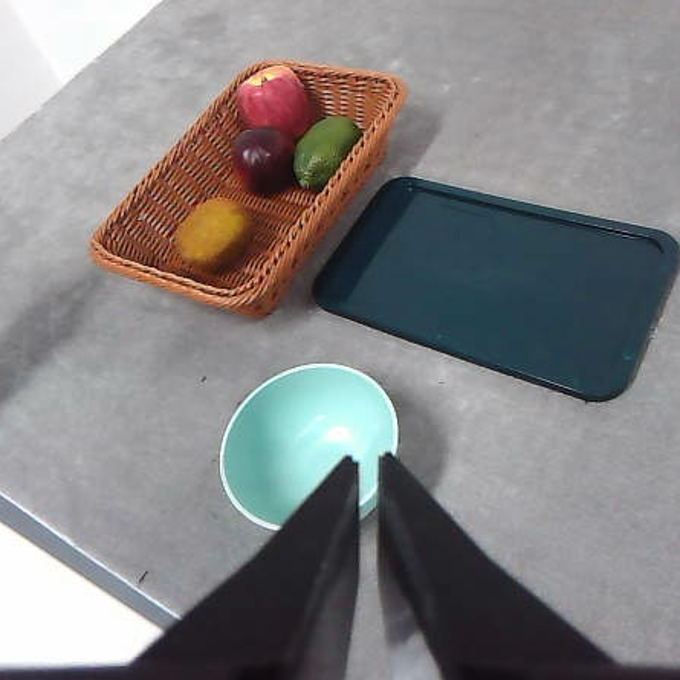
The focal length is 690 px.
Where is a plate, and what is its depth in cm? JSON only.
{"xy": [498, 283], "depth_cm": 55.5}
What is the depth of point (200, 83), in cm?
84.1
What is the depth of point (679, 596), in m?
0.396
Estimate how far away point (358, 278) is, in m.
0.592
